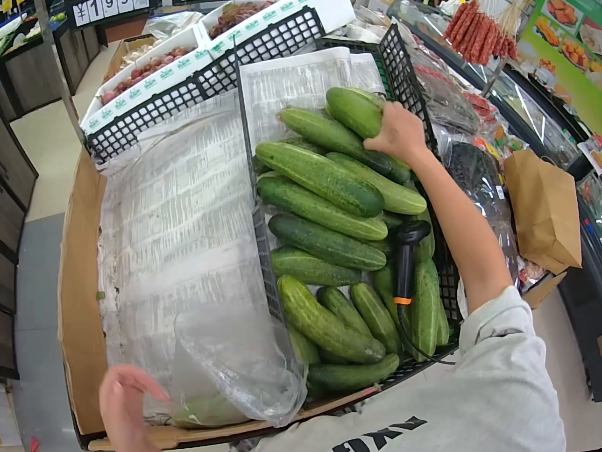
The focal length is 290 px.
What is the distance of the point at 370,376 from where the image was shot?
18.36 inches

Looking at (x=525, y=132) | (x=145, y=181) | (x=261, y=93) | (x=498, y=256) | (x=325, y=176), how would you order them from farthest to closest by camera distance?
1. (x=525, y=132)
2. (x=145, y=181)
3. (x=261, y=93)
4. (x=325, y=176)
5. (x=498, y=256)

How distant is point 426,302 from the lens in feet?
1.62

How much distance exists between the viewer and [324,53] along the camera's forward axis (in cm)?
57.5

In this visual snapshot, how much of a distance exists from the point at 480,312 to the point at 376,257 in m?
0.25

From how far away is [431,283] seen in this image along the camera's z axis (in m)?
0.50

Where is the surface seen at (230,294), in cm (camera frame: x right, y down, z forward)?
(-13.1, 12.9, 51.7)

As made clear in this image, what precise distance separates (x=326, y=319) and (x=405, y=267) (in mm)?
177

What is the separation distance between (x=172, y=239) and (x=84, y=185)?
1.051ft

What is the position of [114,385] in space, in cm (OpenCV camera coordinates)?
(-17.7, 15.5, 20.1)

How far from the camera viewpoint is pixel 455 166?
22.91 inches

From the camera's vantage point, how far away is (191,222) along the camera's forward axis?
0.57 metres

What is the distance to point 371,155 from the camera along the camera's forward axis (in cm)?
50.3

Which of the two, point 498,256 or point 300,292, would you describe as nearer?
point 498,256

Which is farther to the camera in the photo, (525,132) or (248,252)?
(525,132)

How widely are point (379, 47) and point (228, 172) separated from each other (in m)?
0.54

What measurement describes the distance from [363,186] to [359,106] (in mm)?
143

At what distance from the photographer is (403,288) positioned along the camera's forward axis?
0.50 metres

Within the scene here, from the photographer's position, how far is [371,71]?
628 mm

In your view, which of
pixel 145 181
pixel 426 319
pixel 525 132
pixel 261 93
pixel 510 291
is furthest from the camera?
pixel 525 132

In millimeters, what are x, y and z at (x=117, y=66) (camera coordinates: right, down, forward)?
(-779, -672, 898)

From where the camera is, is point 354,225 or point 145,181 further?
point 145,181

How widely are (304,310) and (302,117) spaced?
0.33 m
